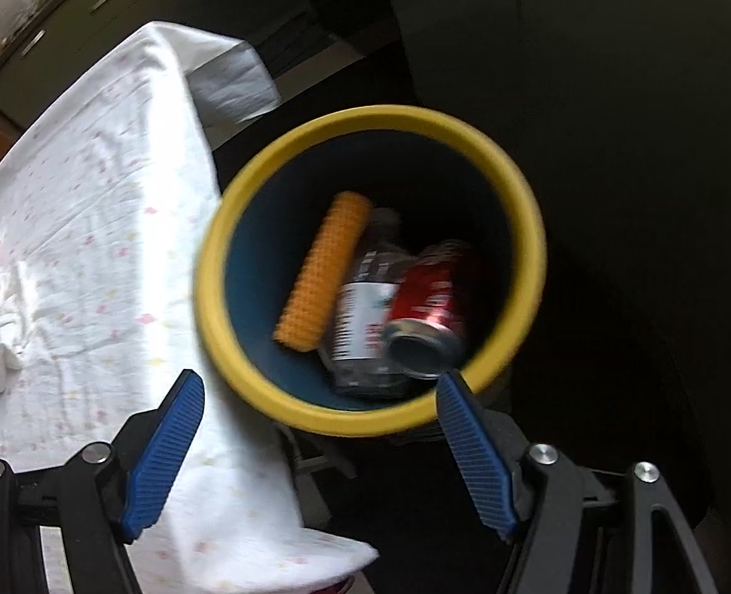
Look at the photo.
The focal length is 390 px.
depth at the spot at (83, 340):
219 mm
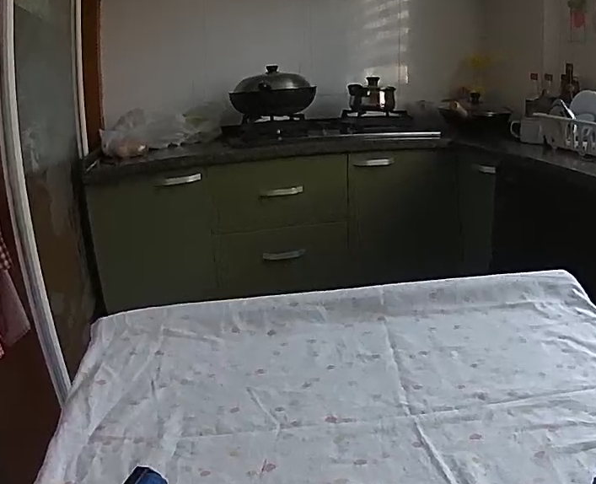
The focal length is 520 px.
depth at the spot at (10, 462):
1179 mm
